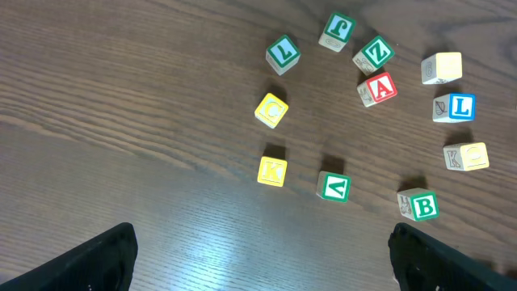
<question>To push the red-framed cube near (377, 89) off the nearer of the photo's left and right edges, which side of it do I poke, left or right? Format: JSON</question>
<answer>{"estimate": "left"}</answer>
<question>Compared with the yellow-faced cube near (273, 166), does the red-framed cube near (377, 89) have more room between it and the photo's top edge? Format: JSON</question>
<answer>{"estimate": "no"}</answer>
<question>From the camera's view, which side of the yellow-faced cube near (273, 166) faces away from the red-framed cube near (377, 89), left or right, so a sideways reach there won't hit the red-framed cube near (377, 89)? Format: JSON</question>
<answer>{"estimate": "left"}</answer>
